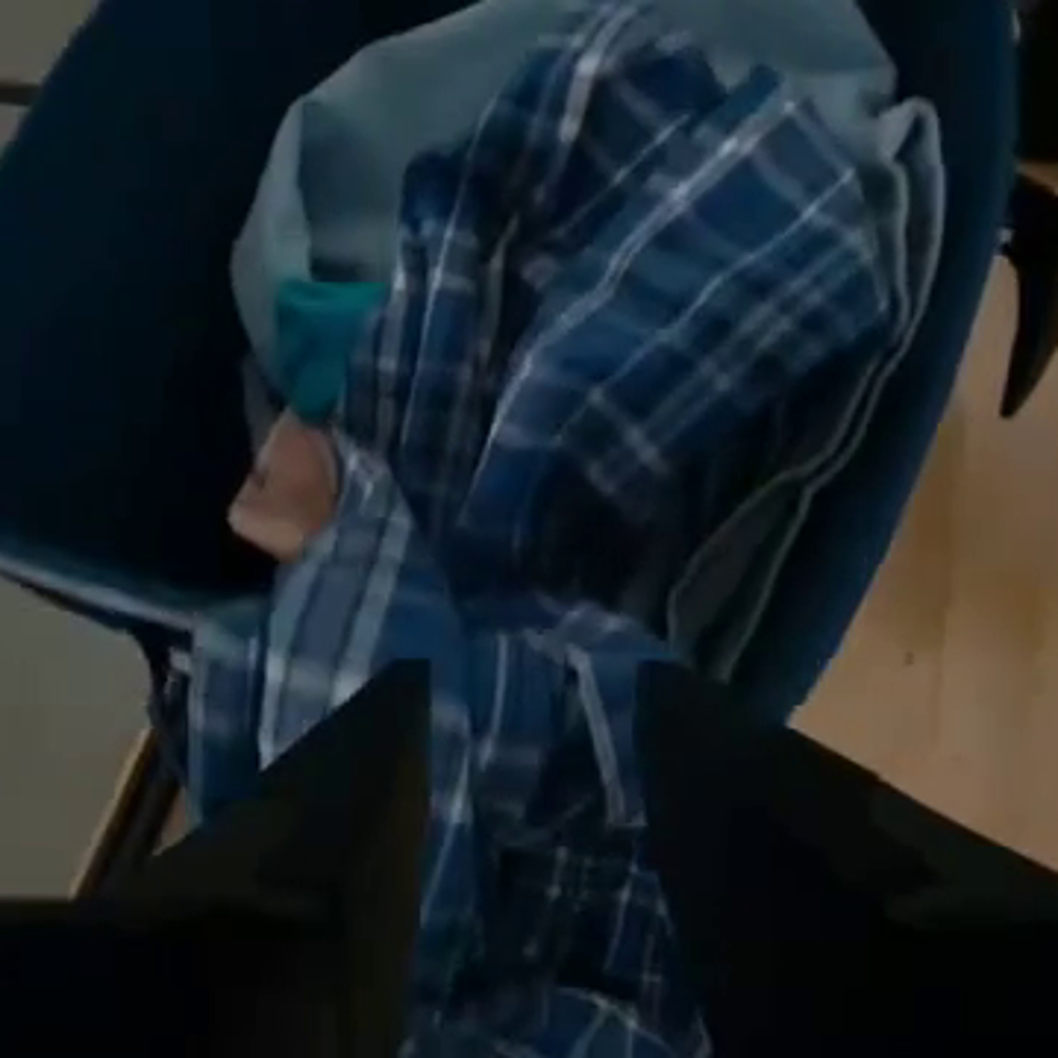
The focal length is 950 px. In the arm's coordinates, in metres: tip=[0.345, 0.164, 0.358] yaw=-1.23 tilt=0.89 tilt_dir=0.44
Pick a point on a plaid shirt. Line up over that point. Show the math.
Plaid shirt: at (642, 268)
Spot straight below the gripper: (580, 995)
Offset right in the image ≈ 0.031 m
Offset up in the image ≈ 0.157 m
Image right, in the arm's axes = (cos(yaw), sin(yaw)) = (cos(-1.23), sin(-1.23)) = (0.334, -0.942)
Image up, in the arm's axes = (-sin(yaw), cos(yaw)) = (0.942, 0.334)
Move = offset right * image right + offset up * image up = 0.031 * (0.334, -0.942) + 0.157 * (0.942, 0.334) = (0.158, 0.023) m
Target = tip + move = (0.345, 0.164) + (0.158, 0.023) = (0.503, 0.187) m
Length of the move = sqrt(0.158^2 + 0.023^2) = 0.160 m
Lined up before the move (within 0.02 m)? 0.160 >= 0.02, so no
